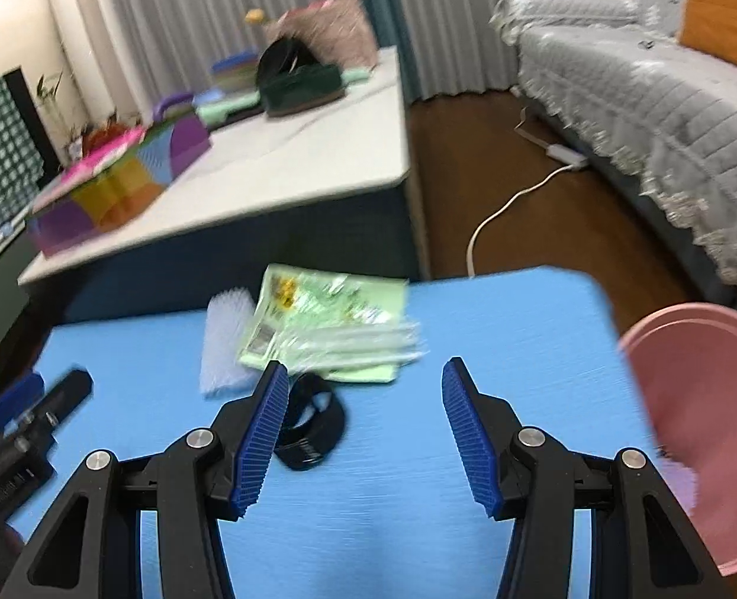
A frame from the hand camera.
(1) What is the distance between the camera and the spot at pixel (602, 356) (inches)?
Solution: Its depth is about 8.5 inches.
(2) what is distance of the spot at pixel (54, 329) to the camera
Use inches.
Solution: Around 16.5 inches.
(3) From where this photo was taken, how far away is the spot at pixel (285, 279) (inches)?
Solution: It's roughly 11.9 inches from the lens.
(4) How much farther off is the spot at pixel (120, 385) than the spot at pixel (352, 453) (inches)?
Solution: Roughly 3.4 inches farther from the camera.
